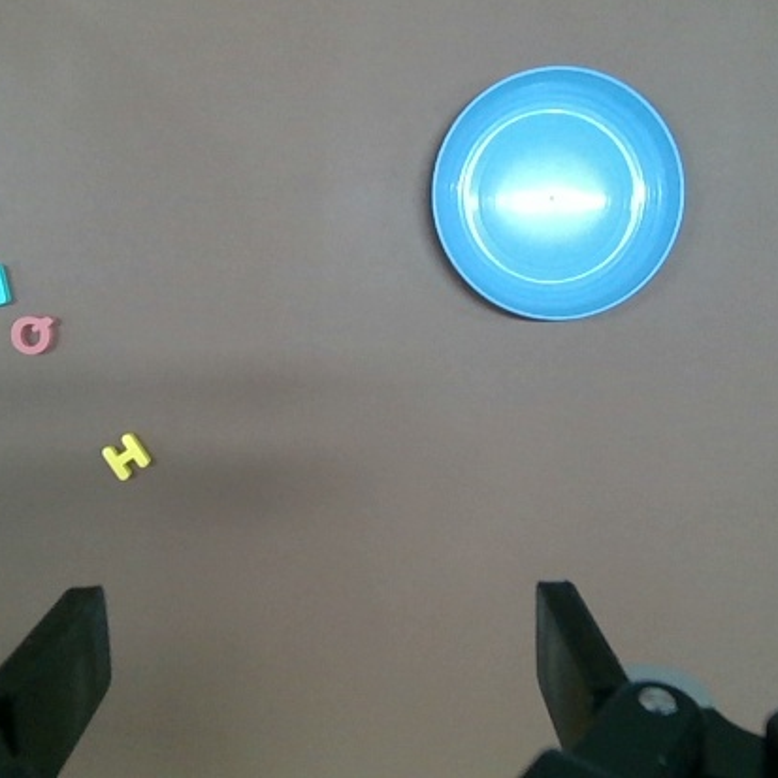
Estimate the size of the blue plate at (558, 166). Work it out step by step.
Actual size ≈ 19.7 cm
Opposite edges: (557, 66), (557, 319)
Size in pixels = 319 − 66 = 253 px
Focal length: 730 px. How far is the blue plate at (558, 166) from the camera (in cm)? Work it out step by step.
Distance = focal length × actual size ÷ size in pixels = 730 × 19.7 ÷ 253 = 56.8 cm
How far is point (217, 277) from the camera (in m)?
0.604
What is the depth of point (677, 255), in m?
0.595
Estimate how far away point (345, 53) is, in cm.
58.9
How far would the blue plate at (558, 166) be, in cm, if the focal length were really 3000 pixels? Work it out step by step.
Distance = focal length × actual size ÷ size in pixels = 3000 × 19.7 ÷ 253 = 233.6 cm
